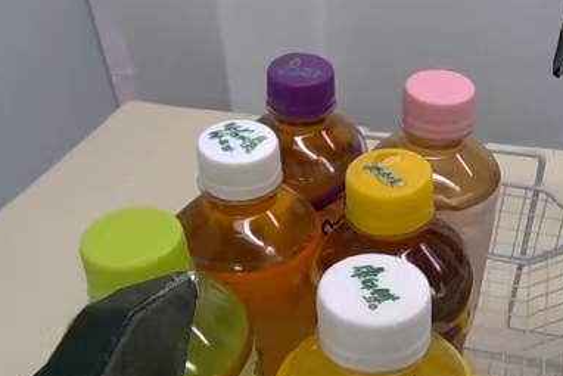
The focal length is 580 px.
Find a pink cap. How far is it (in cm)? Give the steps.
Pixel: (439, 99)
Endpoints: (402, 102), (474, 106)
Size in pixels = √((474 − 402)² + (106 − 102)²) = 72 px
Real size ≈ 2.9 cm
Distance = focal length × real size ÷ size in pixels = 580 × 2.9 ÷ 72 = 23.4 cm
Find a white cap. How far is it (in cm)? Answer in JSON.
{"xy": [373, 298], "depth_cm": 15.1}
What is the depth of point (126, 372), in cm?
6.9
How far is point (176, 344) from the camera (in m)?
0.087
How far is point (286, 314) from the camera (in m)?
0.234
